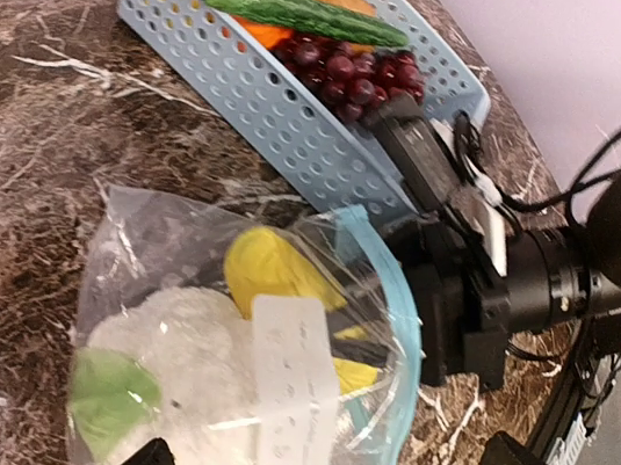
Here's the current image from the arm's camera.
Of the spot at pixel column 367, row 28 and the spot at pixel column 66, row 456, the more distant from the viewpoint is the spot at pixel column 367, row 28.
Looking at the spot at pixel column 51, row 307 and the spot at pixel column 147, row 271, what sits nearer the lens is the spot at pixel column 51, row 307.
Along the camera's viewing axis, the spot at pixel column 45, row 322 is 18.4 centimetres out.
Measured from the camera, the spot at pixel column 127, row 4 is 25.4 centimetres away.
